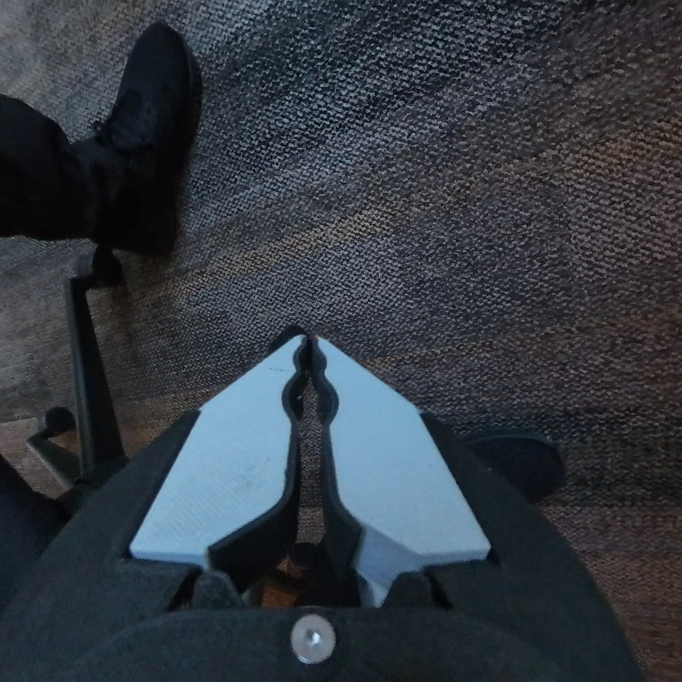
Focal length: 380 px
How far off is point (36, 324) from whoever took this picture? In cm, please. approx. 76.8 centimetres
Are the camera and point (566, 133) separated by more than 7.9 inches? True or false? true
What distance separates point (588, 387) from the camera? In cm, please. approx. 48.7 centimetres
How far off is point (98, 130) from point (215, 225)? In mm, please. approx. 194 millimetres
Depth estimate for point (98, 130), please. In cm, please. approx. 53.5 centimetres
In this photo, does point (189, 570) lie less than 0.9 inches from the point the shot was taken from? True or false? false
